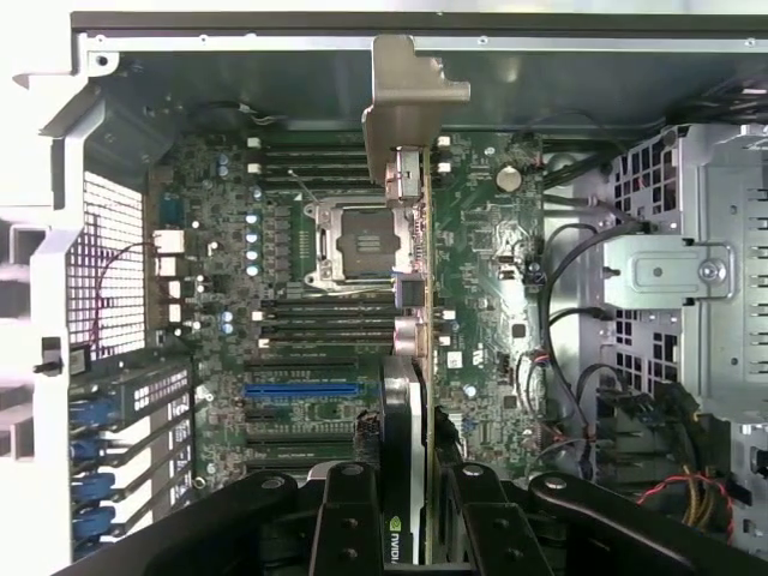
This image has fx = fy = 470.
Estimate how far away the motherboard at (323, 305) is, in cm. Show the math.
Physical size: about 29.8 cm
Edge pixels: (157, 312), (535, 297)
Size in pixels = sqrt((535 - 157)^2 + (312 - 297)^2) = 378 px
Distance = focal length * physical size / size in pixels = 470 * 29.8 / 378 = 37.1 cm
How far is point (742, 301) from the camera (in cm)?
30.9
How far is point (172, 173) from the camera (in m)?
0.353
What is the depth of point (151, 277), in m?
0.348
